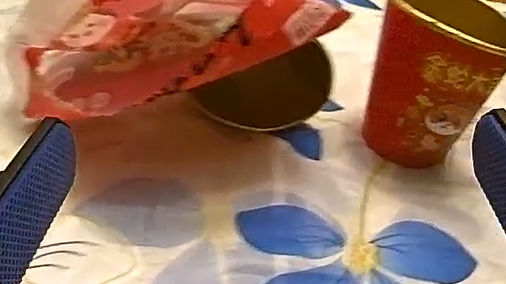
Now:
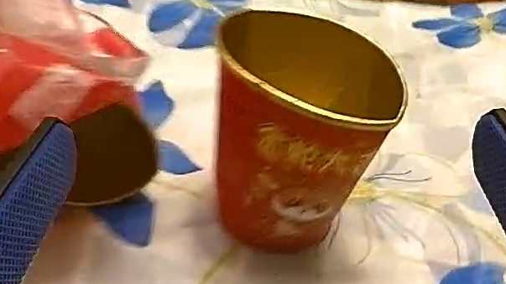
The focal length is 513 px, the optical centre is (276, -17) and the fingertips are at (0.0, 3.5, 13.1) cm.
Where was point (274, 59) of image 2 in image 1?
[428, 8]
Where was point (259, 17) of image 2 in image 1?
out of view
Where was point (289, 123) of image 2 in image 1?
[451, 51]
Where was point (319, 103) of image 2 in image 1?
[472, 35]
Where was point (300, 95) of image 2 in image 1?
[459, 30]
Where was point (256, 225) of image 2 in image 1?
[404, 142]
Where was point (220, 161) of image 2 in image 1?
[374, 93]
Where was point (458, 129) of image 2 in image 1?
out of view
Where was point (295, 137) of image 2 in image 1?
[453, 62]
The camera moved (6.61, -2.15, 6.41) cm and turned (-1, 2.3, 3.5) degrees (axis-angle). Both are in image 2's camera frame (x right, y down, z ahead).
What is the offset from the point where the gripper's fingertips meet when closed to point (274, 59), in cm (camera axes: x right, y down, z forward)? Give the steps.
Same point in image 1: (428, 8)
Lens distortion: small
With the camera's turn undone = (428, 8) rotated by (1, -2.3, -3.5) degrees = (407, -10)
Parallax in x = 407 - 274 = 133 px
Pixels from centre = 407 - 276 = 131 px
Depth = (focal length * move right - pixels from centre * move ahead) / parallax = (513 * 6.61 - 131 * 6.41) / 133 = (3390.93 - 839.71) / 133 = 2551.22 / 133 = 19.2 cm
Right of the camera = (x - centre x) * depth / focal length = (274 - 276) * 19.2 / 513 = -0.1 cm
Down from the camera = (y - centre y) * depth / focal length = (59 - (-17)) * 19.2 / 513 = 2.8 cm
From the fingertips = (right, down, depth) - fingertips = (-0.1, 2.8, 19.2) - (0.0, 3.5, 13.1) = (-0.1, -0.7, 6.1) cm
Between the fingers? no
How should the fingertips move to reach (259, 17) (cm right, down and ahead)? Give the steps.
Same point in image 1: out of view, so can't triangulate
Depth by eye: about 20.1 cm
Right of the camera = (x - centre x) * depth / focal length = (259 - 276) * 20.1 / 513 = -0.7 cm
Down from the camera = (y - centre y) * depth / focal length = (17 - (-17)) * 20.1 / 513 = 1.3 cm
From the fingertips = (right, down, depth) - fingertips = (-0.7, 1.3, 20.1) - (0.0, 3.5, 13.1) = (-0.7, -2.2, 7.0) cm
Between the fingers? no
